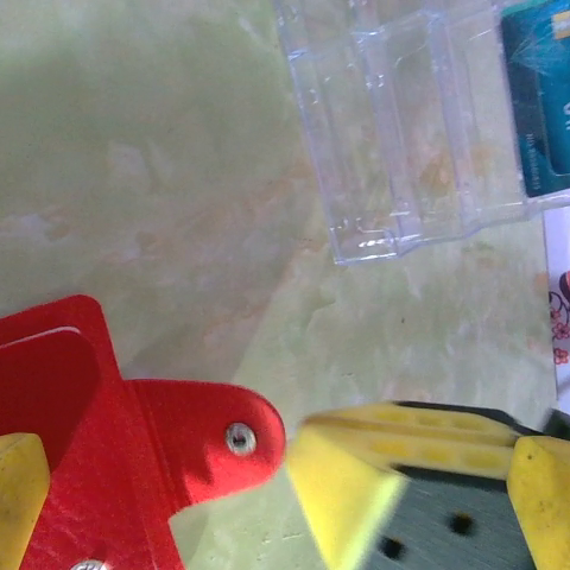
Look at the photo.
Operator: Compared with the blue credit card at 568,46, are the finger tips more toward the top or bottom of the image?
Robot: Bottom.
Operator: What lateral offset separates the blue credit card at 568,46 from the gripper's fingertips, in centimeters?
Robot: 13.4 centimeters to the right.
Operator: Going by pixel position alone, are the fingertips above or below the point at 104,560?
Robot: Above.
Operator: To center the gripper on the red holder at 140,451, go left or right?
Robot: Left.
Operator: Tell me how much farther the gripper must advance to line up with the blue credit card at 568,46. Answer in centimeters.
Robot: 17.6 centimeters.
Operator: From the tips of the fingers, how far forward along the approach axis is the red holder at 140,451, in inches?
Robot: 1.0 inches.
